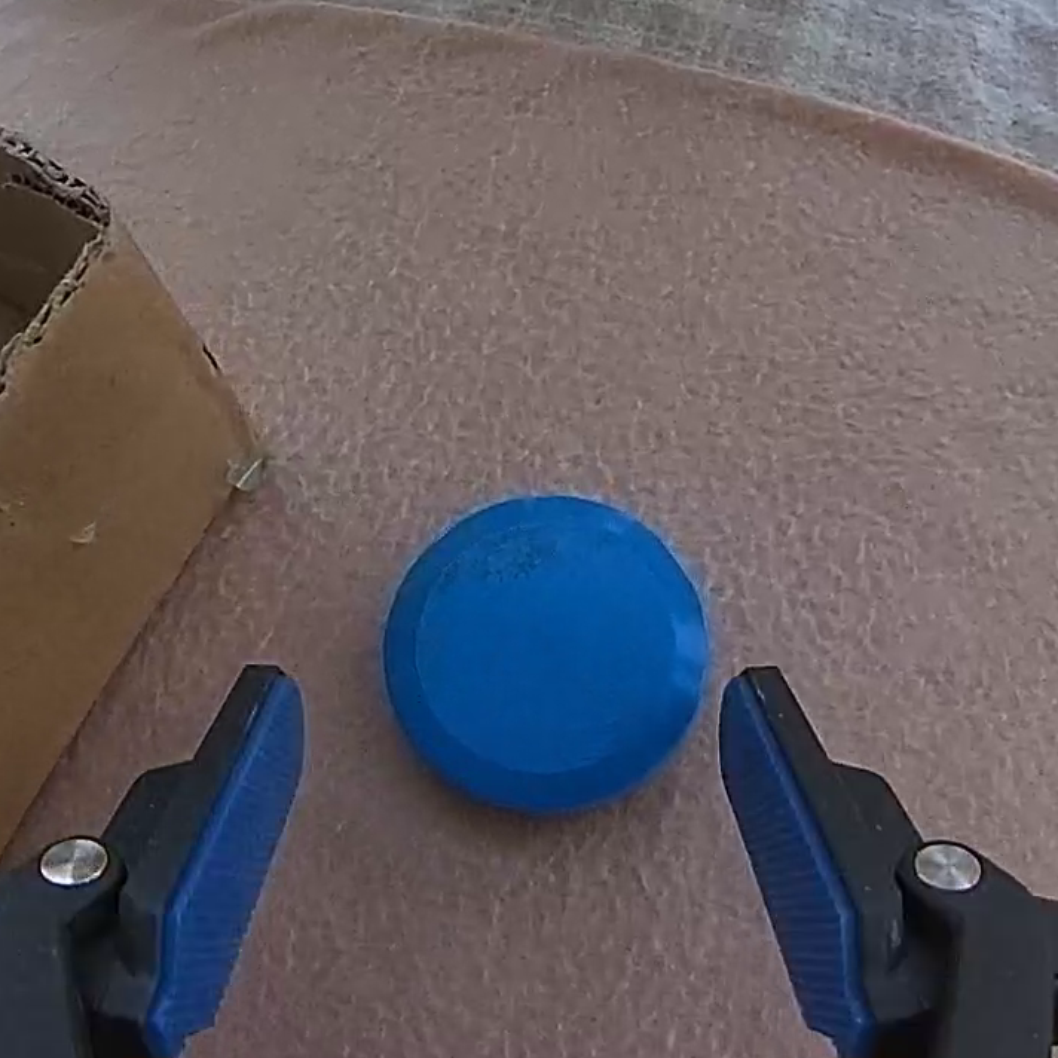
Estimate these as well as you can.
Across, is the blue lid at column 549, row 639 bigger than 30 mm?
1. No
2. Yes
2

